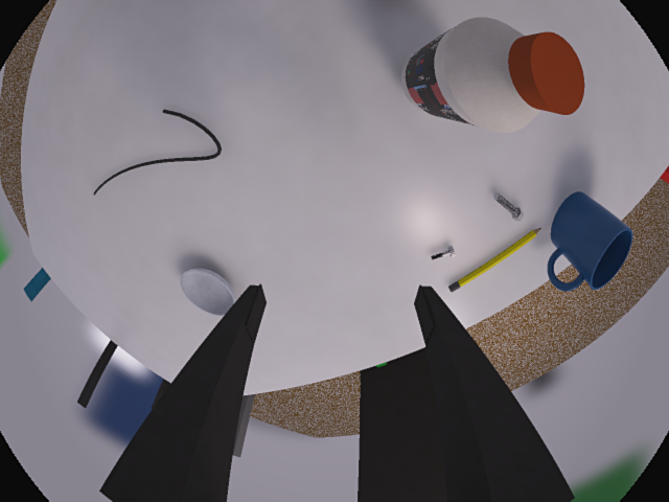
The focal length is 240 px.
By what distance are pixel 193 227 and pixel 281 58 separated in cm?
20.0

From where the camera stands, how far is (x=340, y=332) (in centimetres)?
32.8

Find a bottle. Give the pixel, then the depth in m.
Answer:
(493, 75), 0.056 m

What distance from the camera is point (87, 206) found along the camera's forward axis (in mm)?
224

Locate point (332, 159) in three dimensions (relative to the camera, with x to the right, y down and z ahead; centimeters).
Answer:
(-0.1, -7.8, 19.1)

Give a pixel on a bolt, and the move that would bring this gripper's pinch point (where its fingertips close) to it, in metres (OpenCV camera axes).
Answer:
[443,253], offset (0.112, -0.020, 0.112)

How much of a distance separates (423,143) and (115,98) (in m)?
0.334

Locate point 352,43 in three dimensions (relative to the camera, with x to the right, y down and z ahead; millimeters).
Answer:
(14, -159, 132)

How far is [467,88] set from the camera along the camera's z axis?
7.0 centimetres

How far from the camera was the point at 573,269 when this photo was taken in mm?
1226

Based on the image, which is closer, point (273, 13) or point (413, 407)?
point (273, 13)

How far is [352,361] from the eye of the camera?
0.379 meters

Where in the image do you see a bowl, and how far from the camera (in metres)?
[207,291], 0.293 metres

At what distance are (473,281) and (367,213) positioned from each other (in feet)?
0.546

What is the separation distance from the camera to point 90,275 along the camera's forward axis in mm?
324

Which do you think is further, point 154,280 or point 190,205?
point 154,280

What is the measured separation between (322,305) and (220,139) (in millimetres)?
225

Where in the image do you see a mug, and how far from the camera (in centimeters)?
(586, 242), 14.5 centimeters

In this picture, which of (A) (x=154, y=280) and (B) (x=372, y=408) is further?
(B) (x=372, y=408)

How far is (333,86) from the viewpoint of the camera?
0.154 meters

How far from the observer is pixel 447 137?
170mm

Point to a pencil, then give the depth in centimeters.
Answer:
[494,260], 23.2 centimeters
